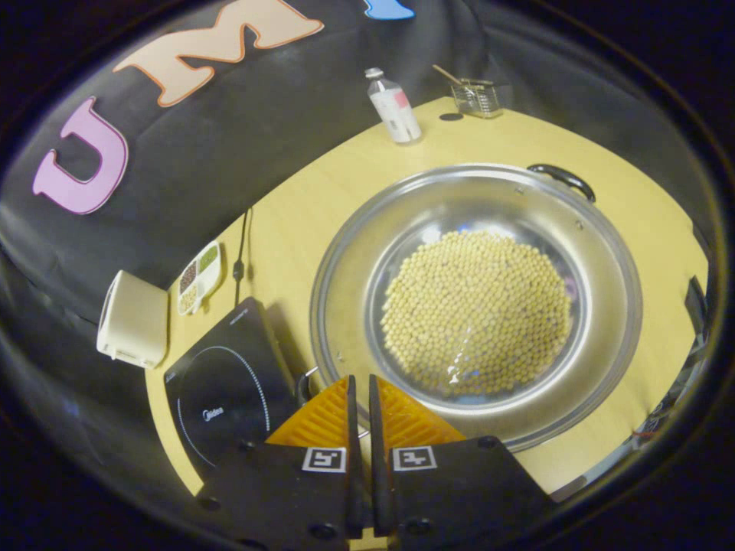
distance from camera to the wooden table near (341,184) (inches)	16.5
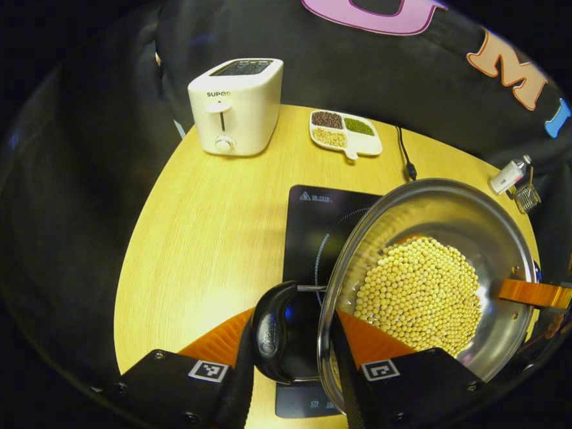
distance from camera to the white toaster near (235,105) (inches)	8.7
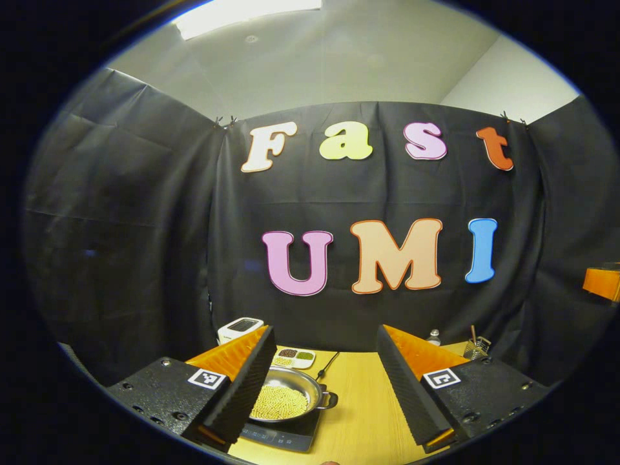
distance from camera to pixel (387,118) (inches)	29.7
